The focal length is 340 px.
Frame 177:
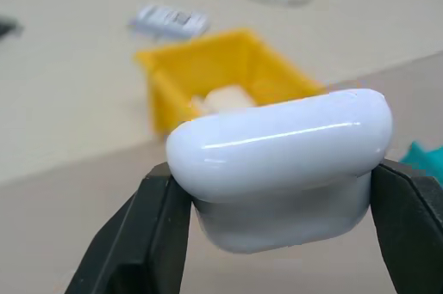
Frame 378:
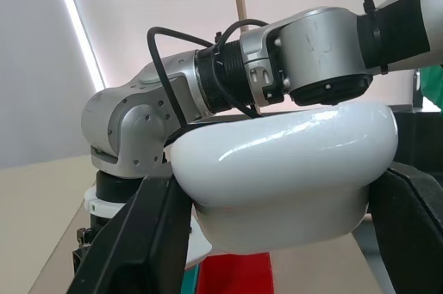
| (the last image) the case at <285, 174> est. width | 4.7 cm |
